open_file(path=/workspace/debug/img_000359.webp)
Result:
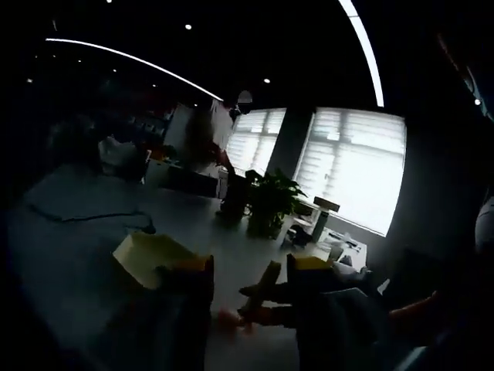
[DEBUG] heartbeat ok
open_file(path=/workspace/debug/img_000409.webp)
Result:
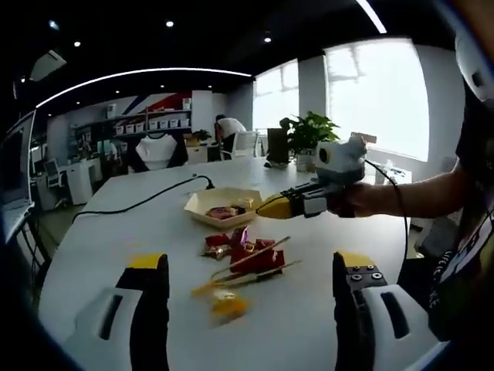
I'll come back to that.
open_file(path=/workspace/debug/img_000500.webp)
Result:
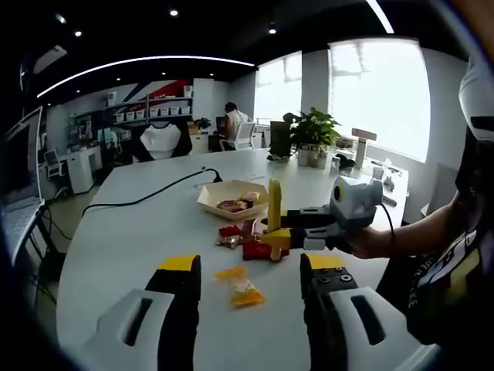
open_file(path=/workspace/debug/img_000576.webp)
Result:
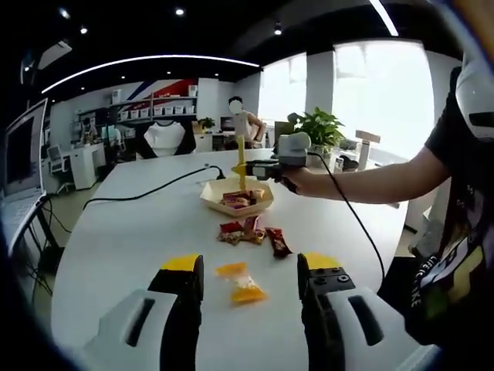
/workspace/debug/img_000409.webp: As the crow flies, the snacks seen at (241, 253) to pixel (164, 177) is 68.1 centimeters.
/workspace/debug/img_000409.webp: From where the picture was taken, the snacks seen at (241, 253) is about 24.3 centimeters away.
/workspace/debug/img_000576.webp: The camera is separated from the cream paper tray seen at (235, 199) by 42.1 centimeters.
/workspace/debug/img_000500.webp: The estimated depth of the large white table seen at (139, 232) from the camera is 30.4 centimeters.
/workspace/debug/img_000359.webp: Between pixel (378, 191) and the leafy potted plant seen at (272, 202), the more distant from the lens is pixel (378, 191).
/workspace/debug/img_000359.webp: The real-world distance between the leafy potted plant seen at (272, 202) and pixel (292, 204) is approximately 13.0 centimeters.
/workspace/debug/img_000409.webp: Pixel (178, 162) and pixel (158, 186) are 50.8 centimeters apart.
